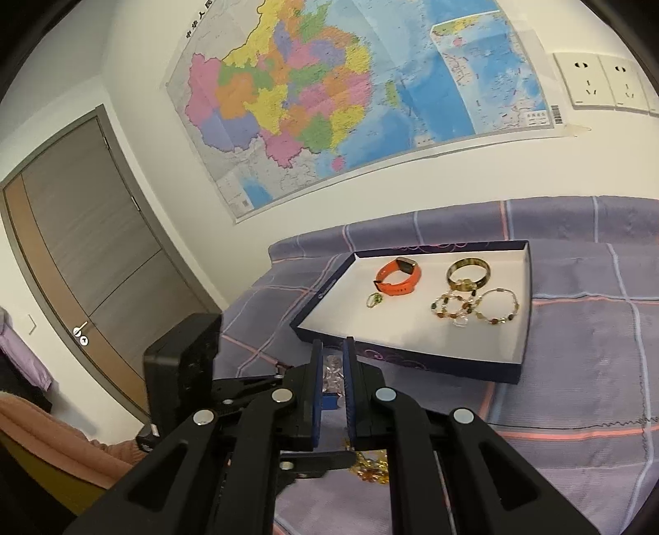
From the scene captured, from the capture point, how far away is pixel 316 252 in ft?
2.073

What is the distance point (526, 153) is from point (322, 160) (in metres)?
0.390

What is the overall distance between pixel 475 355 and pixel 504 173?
28.8cm

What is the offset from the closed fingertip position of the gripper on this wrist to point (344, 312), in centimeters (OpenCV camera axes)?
(1.8, 0.4, 24.1)

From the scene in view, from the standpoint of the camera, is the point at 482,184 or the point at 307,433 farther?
the point at 482,184

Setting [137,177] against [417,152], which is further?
[137,177]

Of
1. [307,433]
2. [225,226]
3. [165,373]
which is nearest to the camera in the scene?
[307,433]

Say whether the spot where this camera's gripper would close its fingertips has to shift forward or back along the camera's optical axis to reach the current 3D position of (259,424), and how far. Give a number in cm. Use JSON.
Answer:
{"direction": "back", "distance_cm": 6.8}

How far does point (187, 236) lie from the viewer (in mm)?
1222

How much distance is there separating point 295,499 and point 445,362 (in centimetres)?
18.6

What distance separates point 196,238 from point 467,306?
1.272m

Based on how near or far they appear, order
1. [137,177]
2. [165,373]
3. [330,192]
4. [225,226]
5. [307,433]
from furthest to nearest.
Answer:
[137,177]
[225,226]
[330,192]
[165,373]
[307,433]

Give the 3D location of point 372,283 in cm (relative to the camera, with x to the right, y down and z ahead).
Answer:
(6.6, -0.2, 39.4)

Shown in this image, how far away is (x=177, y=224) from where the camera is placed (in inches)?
48.05

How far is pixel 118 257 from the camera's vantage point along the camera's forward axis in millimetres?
1041

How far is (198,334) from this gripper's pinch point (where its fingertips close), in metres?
0.085

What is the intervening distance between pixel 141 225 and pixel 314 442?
158.0 cm

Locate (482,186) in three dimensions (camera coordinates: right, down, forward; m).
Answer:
(0.247, -0.160, 0.335)

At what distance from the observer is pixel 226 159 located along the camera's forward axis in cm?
63.8

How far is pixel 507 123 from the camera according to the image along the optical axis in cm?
24.3

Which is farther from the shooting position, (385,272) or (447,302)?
(385,272)

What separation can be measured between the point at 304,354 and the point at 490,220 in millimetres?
354

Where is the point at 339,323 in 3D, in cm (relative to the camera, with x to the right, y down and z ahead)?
(1.2, 5.5, 35.5)

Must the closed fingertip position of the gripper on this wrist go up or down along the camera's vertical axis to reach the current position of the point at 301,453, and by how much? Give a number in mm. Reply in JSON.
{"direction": "down", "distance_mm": 79}

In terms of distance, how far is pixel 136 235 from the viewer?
3.669 ft

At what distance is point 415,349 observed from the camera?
0.256m

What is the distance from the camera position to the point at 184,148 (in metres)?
0.715
